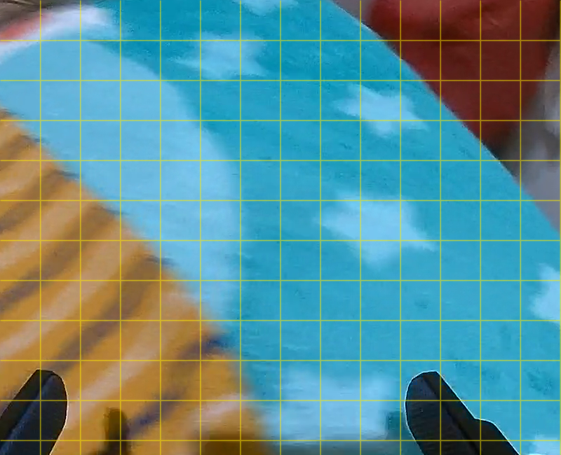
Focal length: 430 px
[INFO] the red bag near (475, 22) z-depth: 42.1 centimetres.
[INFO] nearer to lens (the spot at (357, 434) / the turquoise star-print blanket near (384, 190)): The spot at (357, 434).
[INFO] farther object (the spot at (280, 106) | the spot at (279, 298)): The spot at (280, 106).
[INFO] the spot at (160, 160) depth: 22.4 centimetres.
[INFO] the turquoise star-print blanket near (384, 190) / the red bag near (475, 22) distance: 33.4 centimetres.
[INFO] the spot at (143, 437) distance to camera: 13.7 centimetres.
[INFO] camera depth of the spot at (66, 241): 17.9 centimetres.
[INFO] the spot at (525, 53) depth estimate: 44.9 centimetres.
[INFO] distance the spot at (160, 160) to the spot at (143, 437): 14.2 centimetres.
